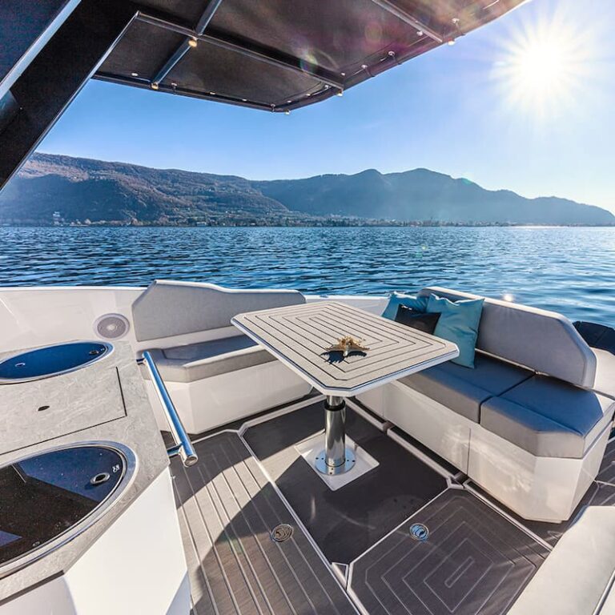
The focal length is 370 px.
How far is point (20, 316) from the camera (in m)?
2.388
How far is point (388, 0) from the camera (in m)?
1.457
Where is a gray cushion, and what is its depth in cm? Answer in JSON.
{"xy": [531, 339], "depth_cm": 196.7}
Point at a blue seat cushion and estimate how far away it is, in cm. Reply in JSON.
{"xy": [466, 383], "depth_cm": 185.4}
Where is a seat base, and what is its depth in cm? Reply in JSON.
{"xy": [492, 454], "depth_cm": 169.4}
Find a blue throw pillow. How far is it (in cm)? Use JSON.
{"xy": [458, 324], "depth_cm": 214.9}
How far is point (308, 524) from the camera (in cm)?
164.2
